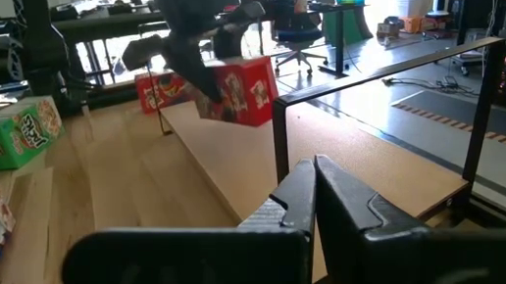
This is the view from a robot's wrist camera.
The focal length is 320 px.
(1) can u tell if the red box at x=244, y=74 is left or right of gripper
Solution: Easy: left.
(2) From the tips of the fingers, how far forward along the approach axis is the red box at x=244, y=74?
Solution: About 23.4cm.
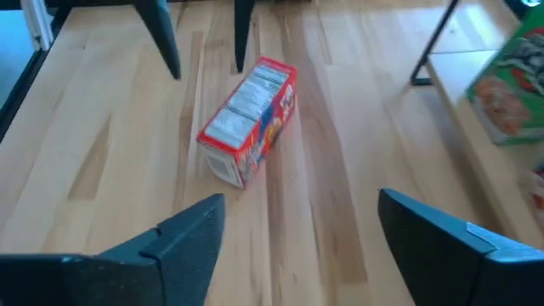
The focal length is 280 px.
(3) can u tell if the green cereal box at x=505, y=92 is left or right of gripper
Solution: Easy: right.
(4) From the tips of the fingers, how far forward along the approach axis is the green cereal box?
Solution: About 15.5cm.
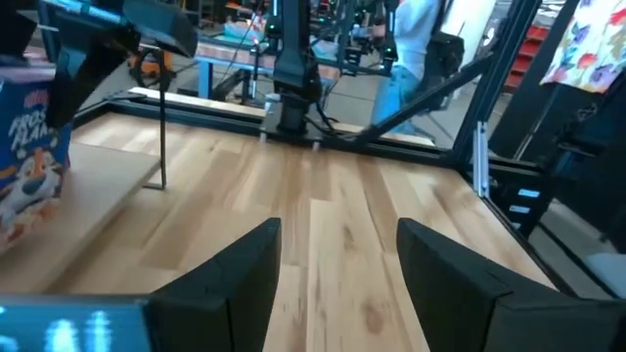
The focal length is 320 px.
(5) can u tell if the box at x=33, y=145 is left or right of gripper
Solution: Easy: left.
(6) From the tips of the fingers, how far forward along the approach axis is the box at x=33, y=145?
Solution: About 11.8cm.
